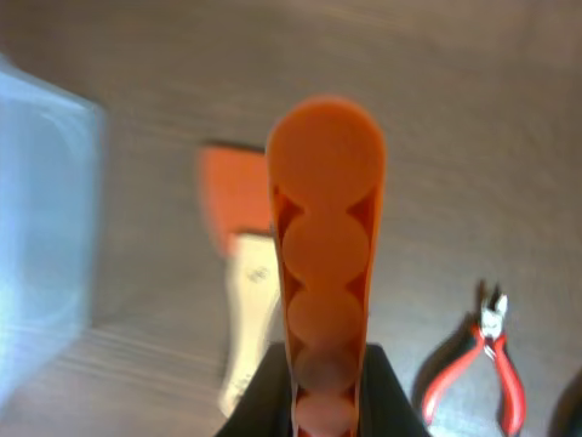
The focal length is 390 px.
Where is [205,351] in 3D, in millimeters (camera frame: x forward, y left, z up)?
(286, 60, -95)

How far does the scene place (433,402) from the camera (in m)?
0.266

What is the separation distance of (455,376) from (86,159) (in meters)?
0.295

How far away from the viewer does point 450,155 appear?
0.255 meters

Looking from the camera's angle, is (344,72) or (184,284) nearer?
(344,72)

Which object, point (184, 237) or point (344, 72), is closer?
point (344, 72)

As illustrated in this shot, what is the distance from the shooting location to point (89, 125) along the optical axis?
272 mm

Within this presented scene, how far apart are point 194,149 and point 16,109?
12.3cm

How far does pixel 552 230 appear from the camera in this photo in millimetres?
254

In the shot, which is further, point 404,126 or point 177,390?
point 177,390

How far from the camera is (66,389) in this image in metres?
0.298

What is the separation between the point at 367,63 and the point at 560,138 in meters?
0.138

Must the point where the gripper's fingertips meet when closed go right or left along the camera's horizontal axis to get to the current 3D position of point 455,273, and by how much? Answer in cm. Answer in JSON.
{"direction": "right", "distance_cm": 10.6}

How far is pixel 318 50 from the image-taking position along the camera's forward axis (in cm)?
25.4

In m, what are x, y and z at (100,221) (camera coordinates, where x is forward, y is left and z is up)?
(0.281, 0.131, -0.002)

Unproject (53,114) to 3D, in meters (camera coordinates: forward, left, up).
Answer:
(0.275, 0.158, 0.070)

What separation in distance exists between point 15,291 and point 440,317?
0.300 meters

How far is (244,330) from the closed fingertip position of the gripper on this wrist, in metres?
0.181

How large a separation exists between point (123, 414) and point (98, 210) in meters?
0.150

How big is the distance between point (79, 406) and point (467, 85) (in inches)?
13.97

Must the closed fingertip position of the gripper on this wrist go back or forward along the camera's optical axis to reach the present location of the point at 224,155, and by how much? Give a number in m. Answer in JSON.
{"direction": "forward", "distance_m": 0.169}

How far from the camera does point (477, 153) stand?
0.830 feet

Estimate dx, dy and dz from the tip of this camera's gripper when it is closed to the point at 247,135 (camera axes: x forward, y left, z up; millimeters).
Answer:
(171, 35, 90)

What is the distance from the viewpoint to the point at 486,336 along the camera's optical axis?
26.2cm

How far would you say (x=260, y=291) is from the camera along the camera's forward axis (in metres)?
0.262
